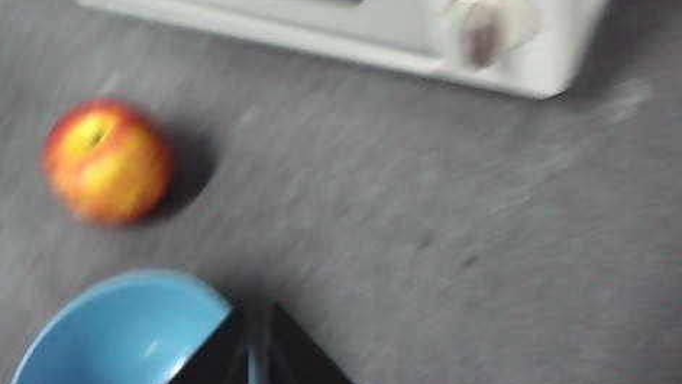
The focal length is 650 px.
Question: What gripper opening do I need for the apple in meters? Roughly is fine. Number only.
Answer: 0.08

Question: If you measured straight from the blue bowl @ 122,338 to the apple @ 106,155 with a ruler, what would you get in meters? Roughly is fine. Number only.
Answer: 0.10

